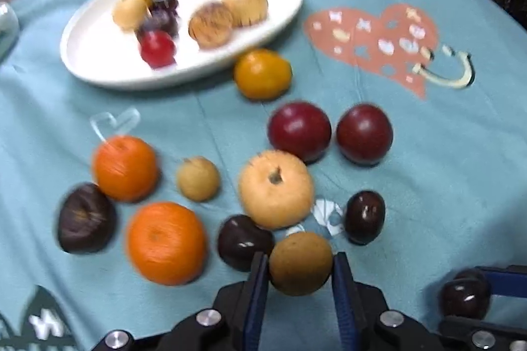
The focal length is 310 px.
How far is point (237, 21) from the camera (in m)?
0.246
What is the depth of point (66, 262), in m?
0.159
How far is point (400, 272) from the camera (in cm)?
17.5
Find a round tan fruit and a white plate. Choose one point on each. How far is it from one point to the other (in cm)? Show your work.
Round tan fruit: pixel (274, 184), depth ≈ 16.8 cm
White plate: pixel (100, 54), depth ≈ 24.2 cm
Gap across the image ≈ 22.8 cm
Depth gap = 24.2 - 16.8 = 7.4 cm
Total distance = sqrt(gap across the image^2 + depth gap^2) = sqrt(22.8^2 + 7.4^2) = 24.0 cm
